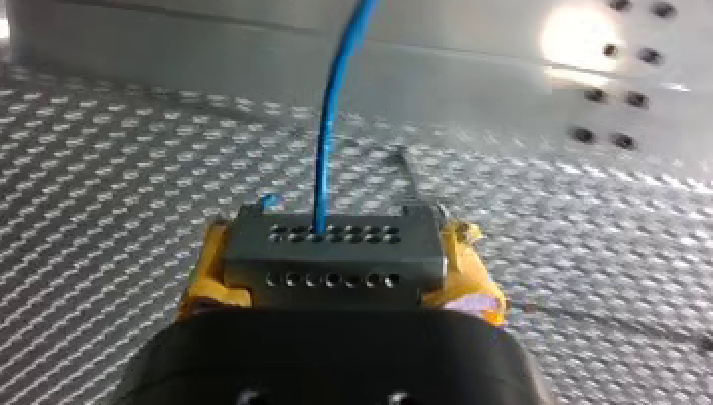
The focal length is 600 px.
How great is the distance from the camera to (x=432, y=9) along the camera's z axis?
16.22 inches

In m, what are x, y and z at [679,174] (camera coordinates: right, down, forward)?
(0.240, -0.021, 0.460)

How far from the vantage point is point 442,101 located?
1.428 ft

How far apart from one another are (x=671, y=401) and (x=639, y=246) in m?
0.158

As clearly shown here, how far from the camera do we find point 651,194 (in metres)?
0.465

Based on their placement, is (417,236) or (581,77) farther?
(581,77)

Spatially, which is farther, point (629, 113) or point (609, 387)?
point (609, 387)

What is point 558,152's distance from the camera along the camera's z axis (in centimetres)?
45.2

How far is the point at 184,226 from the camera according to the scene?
1.528ft

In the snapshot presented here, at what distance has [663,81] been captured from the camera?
17.13 inches

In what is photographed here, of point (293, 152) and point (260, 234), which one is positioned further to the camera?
point (293, 152)

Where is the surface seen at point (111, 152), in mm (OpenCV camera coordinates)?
(-182, -37, 442)

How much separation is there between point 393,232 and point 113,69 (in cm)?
35.9

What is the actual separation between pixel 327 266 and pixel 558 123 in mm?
368

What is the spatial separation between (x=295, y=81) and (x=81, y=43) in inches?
5.87

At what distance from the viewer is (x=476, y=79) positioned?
430 mm

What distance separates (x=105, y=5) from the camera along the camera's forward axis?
0.404 metres

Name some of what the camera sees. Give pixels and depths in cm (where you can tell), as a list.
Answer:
- small grey connector [331, 248]: 11.8 cm
- cable [333, 91]
